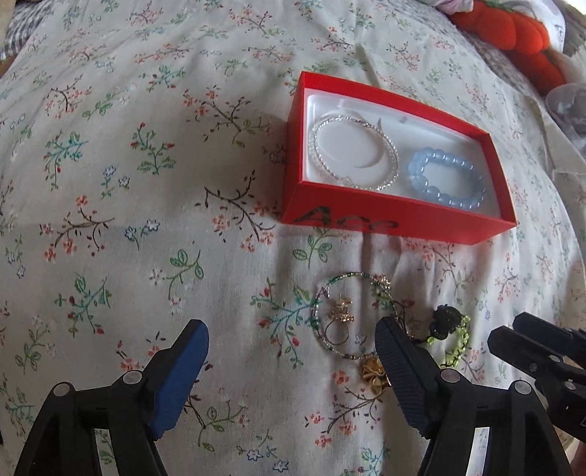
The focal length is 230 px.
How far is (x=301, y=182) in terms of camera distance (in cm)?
13.0

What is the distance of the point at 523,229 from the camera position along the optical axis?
0.24 metres

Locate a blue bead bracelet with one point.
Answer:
(448,179)

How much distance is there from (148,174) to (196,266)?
76mm

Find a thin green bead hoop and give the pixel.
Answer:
(318, 311)

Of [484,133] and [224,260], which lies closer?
[224,260]

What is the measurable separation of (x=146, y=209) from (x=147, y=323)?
0.238 feet

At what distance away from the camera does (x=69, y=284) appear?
12.7 cm

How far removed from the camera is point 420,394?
6.5 centimetres

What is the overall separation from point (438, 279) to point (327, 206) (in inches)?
4.44

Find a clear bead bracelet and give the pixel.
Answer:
[353, 152]

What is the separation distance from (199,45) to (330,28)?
0.588ft

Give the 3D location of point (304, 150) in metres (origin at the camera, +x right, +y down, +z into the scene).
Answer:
(0.006, -0.052, 0.140)

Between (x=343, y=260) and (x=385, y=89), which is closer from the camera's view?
(x=343, y=260)

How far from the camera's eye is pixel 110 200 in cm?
15.0

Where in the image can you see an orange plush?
(513, 33)

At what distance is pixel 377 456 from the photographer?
0.14 m

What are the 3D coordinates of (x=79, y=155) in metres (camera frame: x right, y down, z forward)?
(-0.168, -0.071, 0.151)

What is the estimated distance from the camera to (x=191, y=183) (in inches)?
6.60

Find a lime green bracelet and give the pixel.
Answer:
[459, 342]

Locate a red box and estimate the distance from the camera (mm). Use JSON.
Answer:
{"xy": [396, 216], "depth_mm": 161}

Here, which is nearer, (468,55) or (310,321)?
(310,321)

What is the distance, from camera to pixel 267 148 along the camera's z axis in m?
0.19
